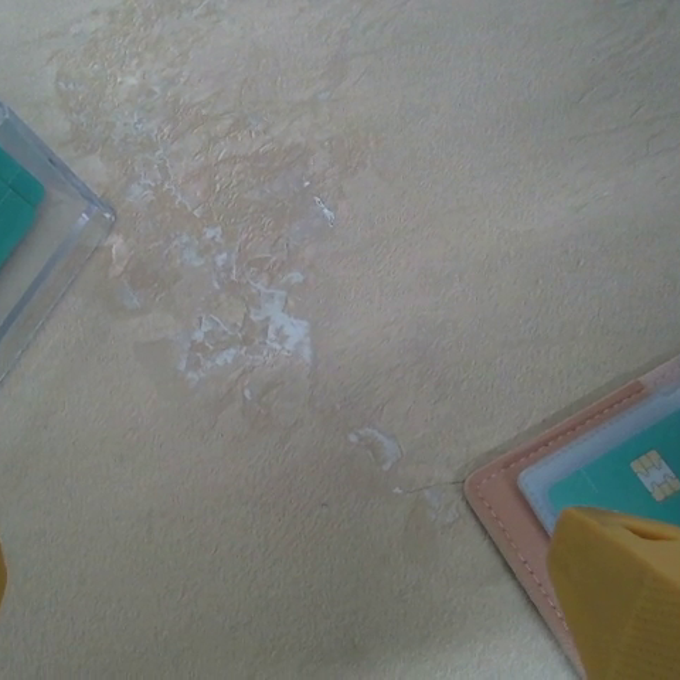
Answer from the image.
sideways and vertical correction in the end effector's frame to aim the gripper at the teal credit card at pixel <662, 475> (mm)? right 103 millimetres and down 23 millimetres
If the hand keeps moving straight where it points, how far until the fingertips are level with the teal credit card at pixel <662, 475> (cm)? about 4 centimetres
